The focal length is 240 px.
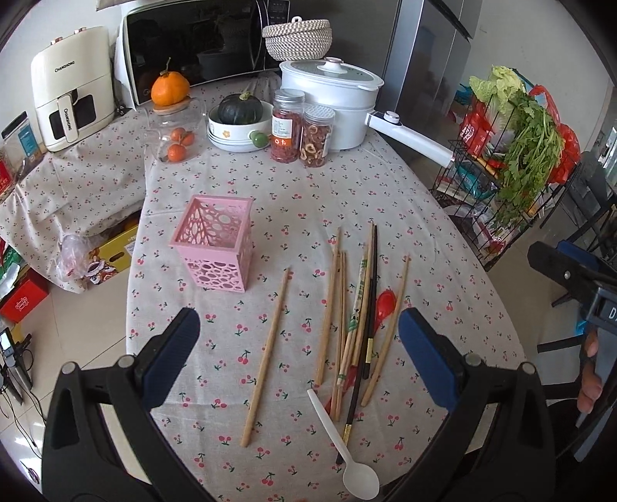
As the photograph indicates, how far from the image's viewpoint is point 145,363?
6.2cm

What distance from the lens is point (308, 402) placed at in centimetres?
22.2

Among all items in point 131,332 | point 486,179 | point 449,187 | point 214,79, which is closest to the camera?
point 131,332

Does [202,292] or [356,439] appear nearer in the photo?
[356,439]

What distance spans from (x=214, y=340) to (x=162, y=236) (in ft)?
0.626

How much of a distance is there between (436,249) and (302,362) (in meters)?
0.300

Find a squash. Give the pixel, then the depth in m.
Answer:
[240, 110], 0.424 m

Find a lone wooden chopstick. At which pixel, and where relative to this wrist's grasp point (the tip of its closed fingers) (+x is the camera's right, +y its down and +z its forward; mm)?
(267, 351), offset (-35, 90, 122)

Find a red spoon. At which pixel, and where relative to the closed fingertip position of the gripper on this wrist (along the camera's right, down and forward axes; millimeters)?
[384,304], offset (117, 49, 168)

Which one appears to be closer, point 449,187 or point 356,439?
point 356,439

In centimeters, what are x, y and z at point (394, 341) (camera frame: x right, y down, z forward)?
(12.6, 12.8, 27.2)

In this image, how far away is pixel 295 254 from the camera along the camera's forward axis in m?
0.345

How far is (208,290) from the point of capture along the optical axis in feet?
0.975

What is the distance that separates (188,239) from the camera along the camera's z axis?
0.836 ft

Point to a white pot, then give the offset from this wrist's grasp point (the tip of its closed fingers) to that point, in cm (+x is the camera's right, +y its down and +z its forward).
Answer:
[332, 101], offset (6.8, -30.8, 26.9)

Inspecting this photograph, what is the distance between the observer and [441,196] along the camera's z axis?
0.575 metres

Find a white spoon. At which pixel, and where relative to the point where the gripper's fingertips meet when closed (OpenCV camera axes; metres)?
(338,443), offset (0.043, 0.176, 0.051)

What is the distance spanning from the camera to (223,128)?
0.419 meters

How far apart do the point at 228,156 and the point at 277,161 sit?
107mm

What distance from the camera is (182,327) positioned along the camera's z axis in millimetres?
88

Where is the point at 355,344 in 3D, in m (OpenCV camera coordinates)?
(0.070, 0.123, 0.264)

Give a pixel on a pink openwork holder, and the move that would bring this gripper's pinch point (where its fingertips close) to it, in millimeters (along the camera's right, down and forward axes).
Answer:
(213, 248), offset (-82, -30, 92)

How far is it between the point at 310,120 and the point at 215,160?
213 mm
